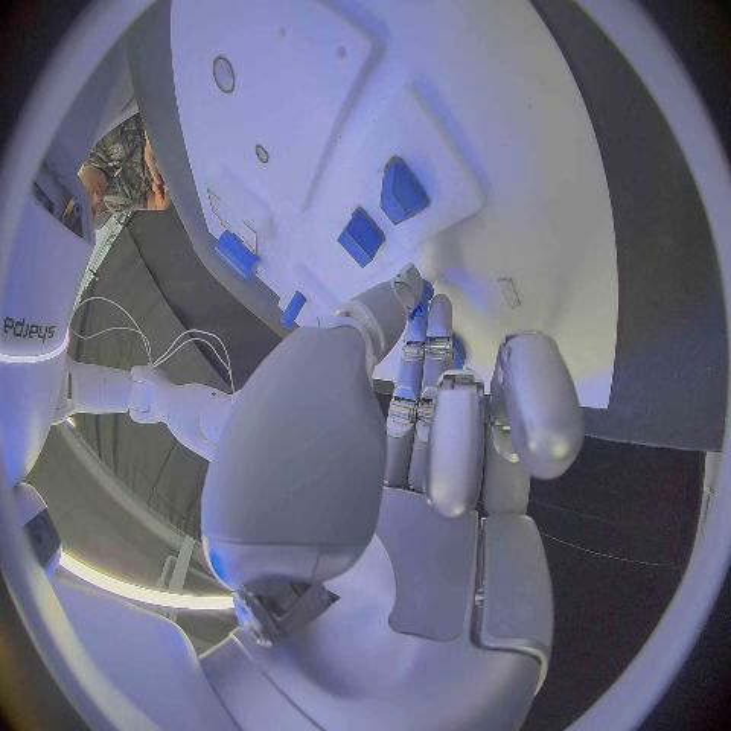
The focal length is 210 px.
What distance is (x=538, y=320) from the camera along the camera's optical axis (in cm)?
10.0

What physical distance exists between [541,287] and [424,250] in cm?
6.9

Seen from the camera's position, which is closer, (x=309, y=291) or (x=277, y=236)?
(x=277, y=236)

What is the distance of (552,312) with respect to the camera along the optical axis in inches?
3.54

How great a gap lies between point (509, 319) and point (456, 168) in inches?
3.30

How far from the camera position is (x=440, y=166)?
2.69 inches

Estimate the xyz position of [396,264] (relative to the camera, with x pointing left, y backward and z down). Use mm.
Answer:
(-19, -136, -57)

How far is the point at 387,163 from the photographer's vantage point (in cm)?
7.9

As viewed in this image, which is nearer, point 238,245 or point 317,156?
point 317,156

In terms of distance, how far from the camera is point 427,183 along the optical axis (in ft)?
0.252

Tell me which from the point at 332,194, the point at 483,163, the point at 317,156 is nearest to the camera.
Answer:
the point at 483,163

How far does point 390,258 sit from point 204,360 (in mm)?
1392

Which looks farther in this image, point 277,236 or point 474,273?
point 277,236

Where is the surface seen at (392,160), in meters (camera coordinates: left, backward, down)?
(-0.010, -0.076, -0.075)

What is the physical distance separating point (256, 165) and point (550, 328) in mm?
218

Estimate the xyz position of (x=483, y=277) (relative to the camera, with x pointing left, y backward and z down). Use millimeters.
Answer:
(-66, -105, -42)

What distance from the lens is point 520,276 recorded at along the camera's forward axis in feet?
0.292

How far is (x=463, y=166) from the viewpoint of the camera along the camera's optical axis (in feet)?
0.212

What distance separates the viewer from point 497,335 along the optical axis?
0.131 m

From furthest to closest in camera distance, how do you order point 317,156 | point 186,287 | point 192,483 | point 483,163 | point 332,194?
point 192,483, point 186,287, point 332,194, point 317,156, point 483,163

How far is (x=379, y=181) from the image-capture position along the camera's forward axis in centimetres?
8.8

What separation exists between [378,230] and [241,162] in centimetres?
12.5

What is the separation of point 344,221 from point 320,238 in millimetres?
39
